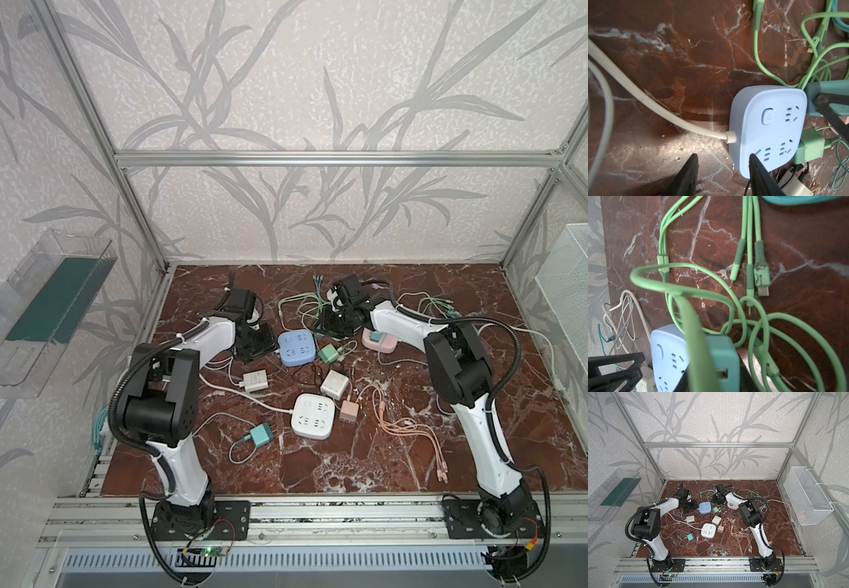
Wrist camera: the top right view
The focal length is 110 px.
For the light green charger located at 808,147 and the teal plug located at 839,87, which is farther from the camera?
the light green charger
Is the blue socket located at 767,125 or the surface at 708,186 the nearer one?
the blue socket located at 767,125
Depth of the surface at 636,128 from the viewer?
9.7 cm
What is the depth value of the surface at 662,100?
10.0 cm
depth check: the surface at 631,56 beyond the surface at 732,48? Reply YES or NO.
NO
What's the spatial distance between the blue socket located at 767,125 and the light green charger located at 808,147?
10.1 cm
How far do you reckon the teal plug located at 839,87 is from the surface at 662,100?
19.6 cm
Tell me if the surface at 839,27 is nearer to the camera than 9.3 cm. Reply YES or NO.
NO
